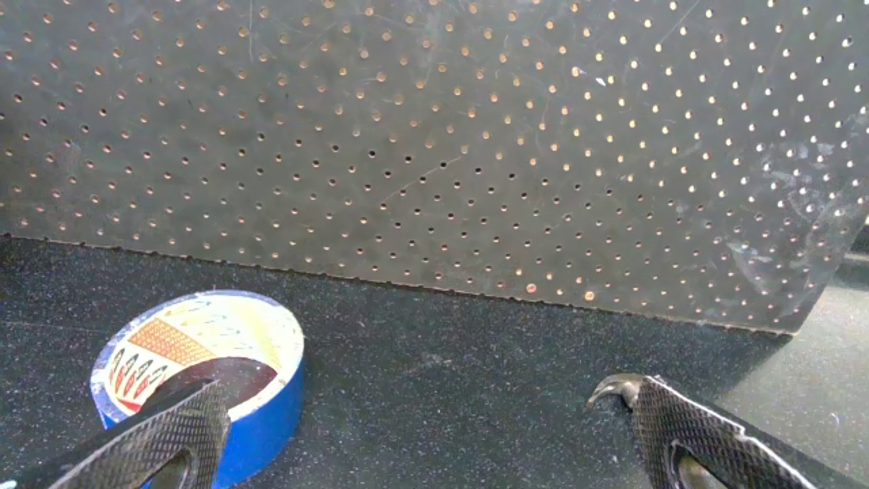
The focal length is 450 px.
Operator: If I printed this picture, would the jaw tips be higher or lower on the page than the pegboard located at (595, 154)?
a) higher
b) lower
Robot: b)
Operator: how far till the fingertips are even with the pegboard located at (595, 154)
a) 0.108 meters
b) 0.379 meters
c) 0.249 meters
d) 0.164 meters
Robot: c)
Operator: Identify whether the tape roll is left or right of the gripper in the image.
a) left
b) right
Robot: a)
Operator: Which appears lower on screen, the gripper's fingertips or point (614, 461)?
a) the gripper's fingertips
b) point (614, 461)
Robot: b)
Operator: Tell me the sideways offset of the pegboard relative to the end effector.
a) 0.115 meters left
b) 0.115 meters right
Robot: b)
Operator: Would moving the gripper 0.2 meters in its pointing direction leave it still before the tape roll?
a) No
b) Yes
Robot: a)
